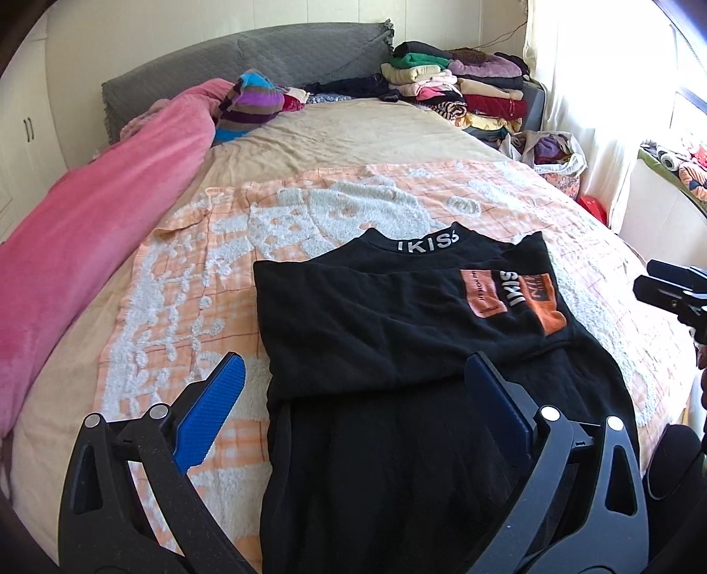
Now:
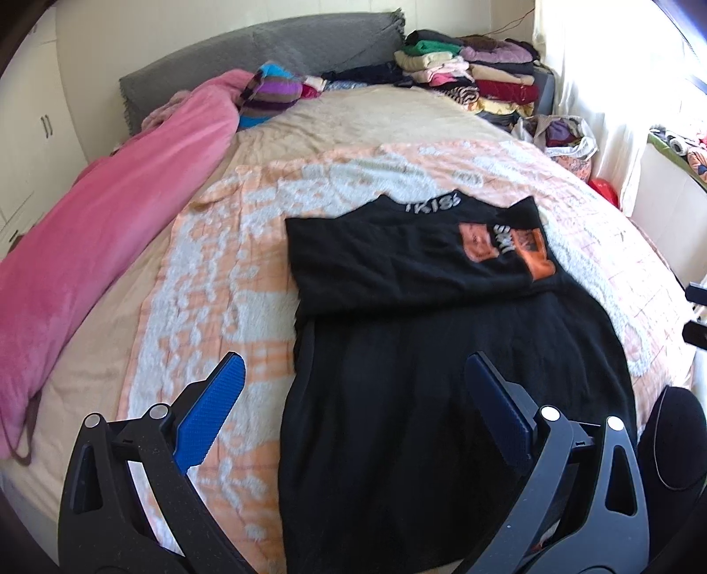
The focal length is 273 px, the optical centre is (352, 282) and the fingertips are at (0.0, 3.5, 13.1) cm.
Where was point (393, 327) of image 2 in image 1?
[387, 410]
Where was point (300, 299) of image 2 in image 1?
[272, 373]
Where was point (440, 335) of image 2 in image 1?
[442, 417]
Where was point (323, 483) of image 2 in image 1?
out of view
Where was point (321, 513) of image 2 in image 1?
out of view
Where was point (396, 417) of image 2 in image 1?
[392, 518]
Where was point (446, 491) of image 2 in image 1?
out of view
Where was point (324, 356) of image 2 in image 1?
[305, 449]
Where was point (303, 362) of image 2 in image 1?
[280, 454]
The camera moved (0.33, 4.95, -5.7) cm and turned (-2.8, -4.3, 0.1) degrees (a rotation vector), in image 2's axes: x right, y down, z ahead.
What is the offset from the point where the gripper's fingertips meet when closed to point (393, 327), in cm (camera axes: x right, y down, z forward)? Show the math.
Match in image 1: (387, 410)
Lens distortion: too large to triangulate
Depth by eye ≈ 25.8 cm
Right of the camera ≈ 4.0 cm
Down from the camera ≈ 4.4 cm
Offset = (right, down, depth) - fingertips = (4.0, 4.4, 25.8) - (0.0, 3.5, 13.1) = (4.0, 0.9, 12.7) cm
Between the fingers? no
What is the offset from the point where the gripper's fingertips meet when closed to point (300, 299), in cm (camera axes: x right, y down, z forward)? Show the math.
Match in image 1: (272, 373)
Lens distortion: too large to triangulate
Depth by eye ≈ 27.9 cm
Right of the camera ≈ -5.5 cm
Down from the camera ≈ 1.8 cm
Offset = (right, down, depth) - fingertips = (-5.5, 1.8, 27.9) - (0.0, 3.5, 13.1) = (-5.5, -1.7, 14.8) cm
Between the fingers? no
